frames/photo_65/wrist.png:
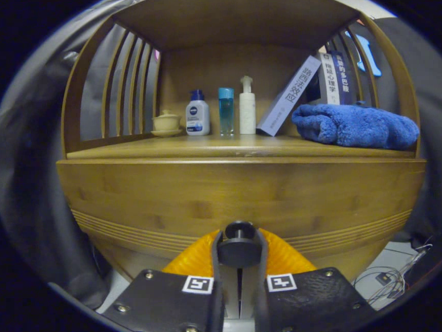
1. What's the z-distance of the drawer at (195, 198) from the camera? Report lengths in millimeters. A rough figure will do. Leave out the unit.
155
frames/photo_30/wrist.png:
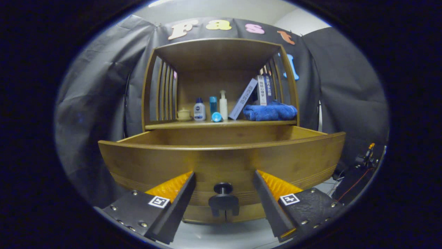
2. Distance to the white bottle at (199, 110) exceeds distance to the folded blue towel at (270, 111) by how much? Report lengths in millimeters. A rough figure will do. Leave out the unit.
260
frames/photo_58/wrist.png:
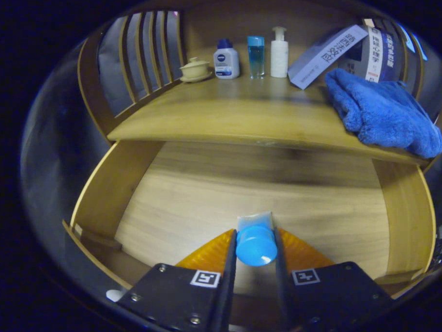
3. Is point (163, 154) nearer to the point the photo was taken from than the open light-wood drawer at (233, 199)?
no
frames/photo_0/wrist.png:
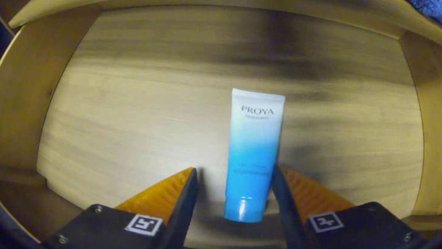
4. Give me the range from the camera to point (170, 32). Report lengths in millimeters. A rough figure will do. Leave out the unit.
204
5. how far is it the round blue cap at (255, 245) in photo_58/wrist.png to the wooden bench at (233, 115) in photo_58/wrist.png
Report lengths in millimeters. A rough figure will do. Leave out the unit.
176
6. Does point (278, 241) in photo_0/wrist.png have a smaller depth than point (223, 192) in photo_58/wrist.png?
yes
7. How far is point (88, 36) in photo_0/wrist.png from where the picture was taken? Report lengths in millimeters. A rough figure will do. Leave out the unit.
213
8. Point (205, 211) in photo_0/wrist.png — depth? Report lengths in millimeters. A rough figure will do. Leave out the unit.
157
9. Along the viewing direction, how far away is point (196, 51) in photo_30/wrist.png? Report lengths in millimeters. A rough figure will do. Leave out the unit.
422
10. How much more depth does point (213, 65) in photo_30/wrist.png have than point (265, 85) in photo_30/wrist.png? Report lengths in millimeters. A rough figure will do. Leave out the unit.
86
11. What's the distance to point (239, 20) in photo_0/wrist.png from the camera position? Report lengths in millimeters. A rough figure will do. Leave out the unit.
202
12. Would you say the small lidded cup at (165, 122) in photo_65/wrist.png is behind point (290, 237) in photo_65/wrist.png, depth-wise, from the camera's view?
yes
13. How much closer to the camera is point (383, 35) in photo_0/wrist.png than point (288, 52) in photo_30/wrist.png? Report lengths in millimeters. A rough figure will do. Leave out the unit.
537
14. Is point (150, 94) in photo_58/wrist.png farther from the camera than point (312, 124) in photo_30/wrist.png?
no
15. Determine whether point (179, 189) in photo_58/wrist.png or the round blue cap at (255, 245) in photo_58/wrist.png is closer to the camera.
round blue cap at (255, 245) in photo_58/wrist.png
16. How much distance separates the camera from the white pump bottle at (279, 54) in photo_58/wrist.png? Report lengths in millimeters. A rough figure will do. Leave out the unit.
271
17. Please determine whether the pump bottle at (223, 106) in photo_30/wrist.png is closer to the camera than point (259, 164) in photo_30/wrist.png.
no
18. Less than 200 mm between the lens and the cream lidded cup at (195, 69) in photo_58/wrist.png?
no
